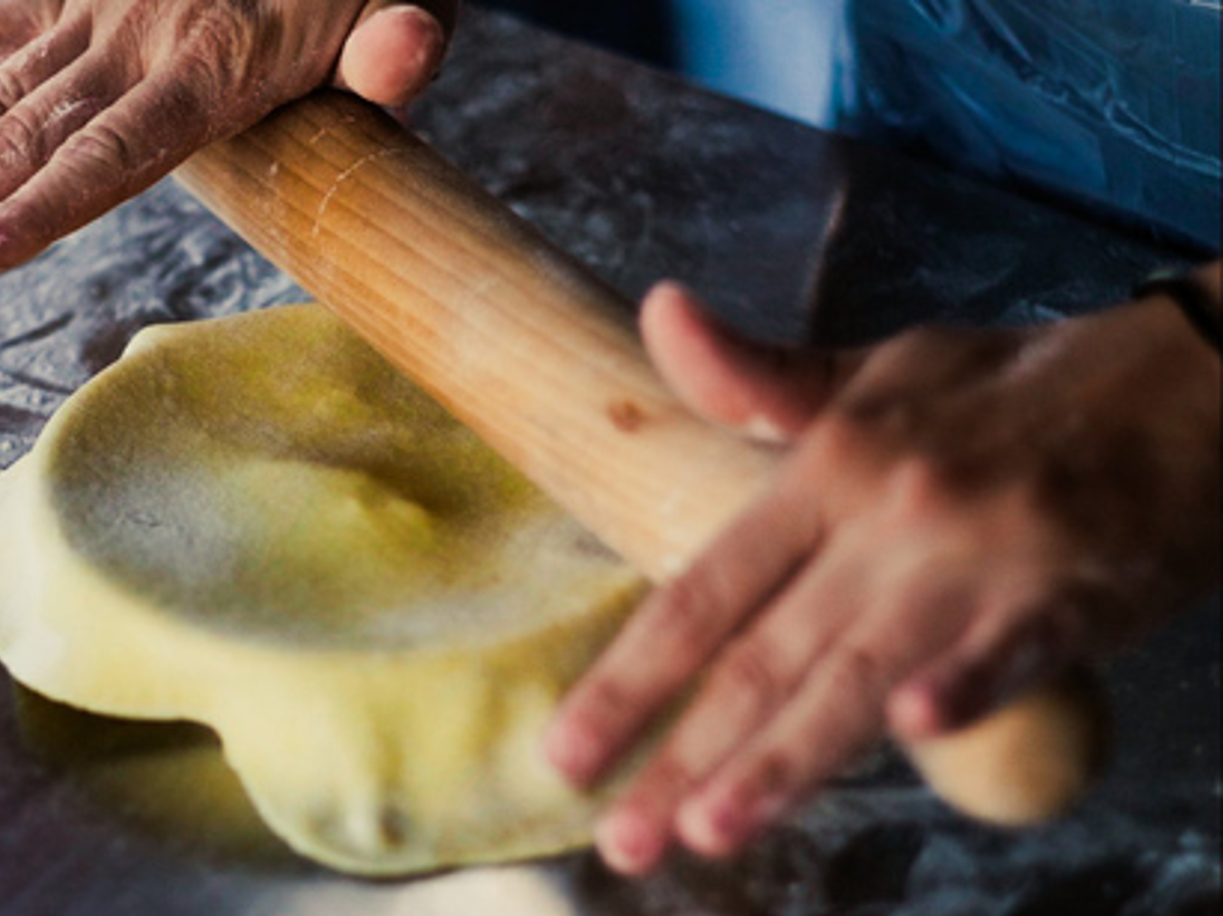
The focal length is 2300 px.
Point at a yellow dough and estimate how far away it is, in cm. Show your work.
Location: (299, 587)
Opposite edges: (37, 444), (590, 801)
Apparent size = √((590 - 37)² + (801 - 444)²) = 658 px
Physical size ≈ 19.8 cm
Distance from the camera = focal length × physical size / apparent size = 2300 × 19.8 / 658 = 69.2 cm
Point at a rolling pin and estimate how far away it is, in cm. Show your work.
Location: (560, 379)
Opposite edges: (239, 138), (1069, 798)
Apparent size = √((1069 - 239)² + (798 - 138)²) = 1060 px
Physical size ≈ 31.3 cm
Distance from the camera = focal length × physical size / apparent size = 2300 × 31.3 / 1060 = 67.9 cm
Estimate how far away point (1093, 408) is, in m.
0.573
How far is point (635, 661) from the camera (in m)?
0.559
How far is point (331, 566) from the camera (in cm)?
69.7
